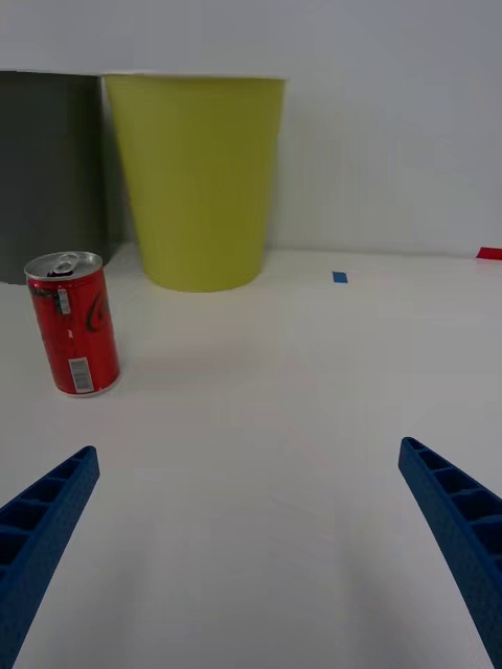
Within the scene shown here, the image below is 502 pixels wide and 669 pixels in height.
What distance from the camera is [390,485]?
0.860 feet

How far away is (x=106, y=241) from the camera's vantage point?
568 mm

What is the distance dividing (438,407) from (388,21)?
1.546 ft

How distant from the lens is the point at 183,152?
0.409 meters

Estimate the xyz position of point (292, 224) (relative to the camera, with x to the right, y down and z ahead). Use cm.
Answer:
(7.0, -17.5, 63.5)

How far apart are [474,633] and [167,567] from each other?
5.91 inches

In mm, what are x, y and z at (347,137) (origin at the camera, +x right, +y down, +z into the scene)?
(140, -277, 564)

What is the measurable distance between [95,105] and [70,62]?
0.428 feet

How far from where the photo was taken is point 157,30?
51.4 cm

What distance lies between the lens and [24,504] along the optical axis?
0.111m

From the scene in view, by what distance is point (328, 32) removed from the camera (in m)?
0.503

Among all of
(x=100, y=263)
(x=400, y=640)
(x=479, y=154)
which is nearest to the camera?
(x=400, y=640)

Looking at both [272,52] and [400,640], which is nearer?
[400,640]

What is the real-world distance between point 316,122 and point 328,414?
427mm

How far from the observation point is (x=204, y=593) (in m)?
0.202

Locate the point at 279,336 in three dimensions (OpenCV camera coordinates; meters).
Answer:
(0.034, -0.002, 0.420)

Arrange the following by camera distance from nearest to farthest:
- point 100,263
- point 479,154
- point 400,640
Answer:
point 400,640
point 100,263
point 479,154

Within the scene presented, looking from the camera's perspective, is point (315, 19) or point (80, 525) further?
point (315, 19)

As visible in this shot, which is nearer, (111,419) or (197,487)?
(197,487)

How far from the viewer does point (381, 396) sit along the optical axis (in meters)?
0.340

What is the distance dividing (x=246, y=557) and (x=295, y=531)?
0.106 ft

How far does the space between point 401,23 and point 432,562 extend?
1.908 feet

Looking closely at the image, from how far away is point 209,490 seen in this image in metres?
0.255
